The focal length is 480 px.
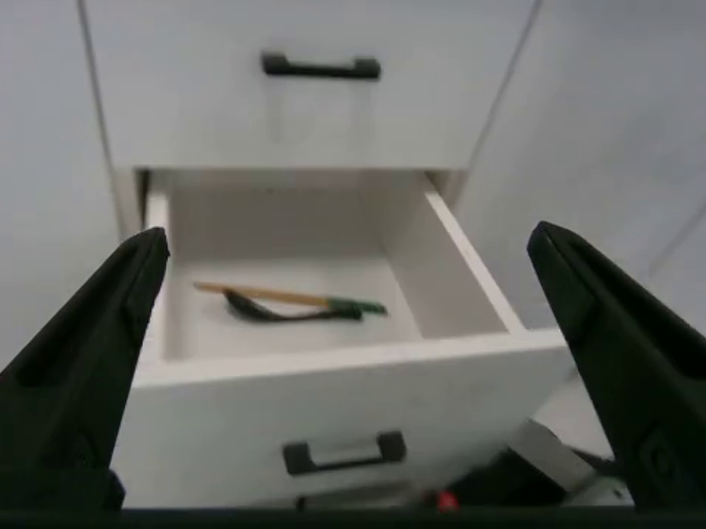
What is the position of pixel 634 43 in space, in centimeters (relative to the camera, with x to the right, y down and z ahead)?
(28.4, -22.4, 50.7)

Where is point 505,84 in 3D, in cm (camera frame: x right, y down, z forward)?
(15.1, -18.0, 49.3)

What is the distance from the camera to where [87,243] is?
0.460 meters

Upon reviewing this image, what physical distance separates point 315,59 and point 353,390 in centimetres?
28.0

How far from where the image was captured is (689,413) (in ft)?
0.257

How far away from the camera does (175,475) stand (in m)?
0.406

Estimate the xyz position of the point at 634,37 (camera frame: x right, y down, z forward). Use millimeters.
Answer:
(281, -228, 503)

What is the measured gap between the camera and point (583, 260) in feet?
0.372

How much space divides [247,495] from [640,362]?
46.9cm

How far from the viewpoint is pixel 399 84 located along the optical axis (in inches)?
17.95

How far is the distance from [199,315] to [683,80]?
23.94 inches

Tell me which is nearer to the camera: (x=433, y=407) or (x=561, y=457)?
(x=433, y=407)

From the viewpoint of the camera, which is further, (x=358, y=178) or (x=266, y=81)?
(x=358, y=178)

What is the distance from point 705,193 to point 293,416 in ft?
2.197

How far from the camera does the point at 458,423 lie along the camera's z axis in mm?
480

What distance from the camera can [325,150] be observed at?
1.564 ft

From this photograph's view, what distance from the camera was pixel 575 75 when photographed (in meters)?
0.510

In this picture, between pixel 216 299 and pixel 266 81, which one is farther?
pixel 216 299

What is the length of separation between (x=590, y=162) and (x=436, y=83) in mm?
250

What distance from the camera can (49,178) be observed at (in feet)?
1.331

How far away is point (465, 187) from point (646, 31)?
0.746 feet
